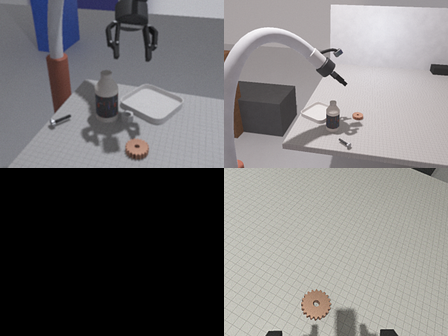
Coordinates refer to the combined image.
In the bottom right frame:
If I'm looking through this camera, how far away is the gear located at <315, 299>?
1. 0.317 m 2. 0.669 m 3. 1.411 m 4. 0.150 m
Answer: 1
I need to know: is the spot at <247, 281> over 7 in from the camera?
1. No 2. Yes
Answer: 2
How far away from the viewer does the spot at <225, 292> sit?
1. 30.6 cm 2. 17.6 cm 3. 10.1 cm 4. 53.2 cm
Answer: 1
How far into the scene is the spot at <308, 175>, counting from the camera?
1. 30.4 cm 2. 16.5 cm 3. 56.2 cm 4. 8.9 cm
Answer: 3
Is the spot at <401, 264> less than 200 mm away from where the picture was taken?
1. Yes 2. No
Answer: 2
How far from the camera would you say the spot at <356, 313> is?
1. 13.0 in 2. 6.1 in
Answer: 1
